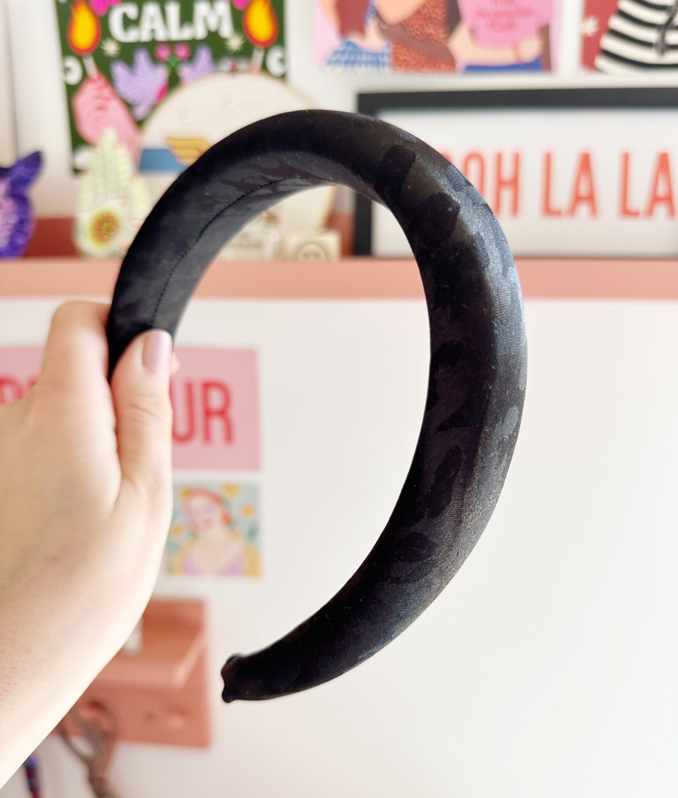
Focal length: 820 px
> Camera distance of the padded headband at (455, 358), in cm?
Approx. 27.8 cm.
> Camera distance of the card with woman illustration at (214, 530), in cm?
Approx. 72.6 cm.
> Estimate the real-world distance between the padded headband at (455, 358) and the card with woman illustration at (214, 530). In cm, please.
Approx. 49.1 cm.
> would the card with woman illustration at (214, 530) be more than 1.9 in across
Yes.
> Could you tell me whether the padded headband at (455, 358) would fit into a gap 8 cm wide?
No.
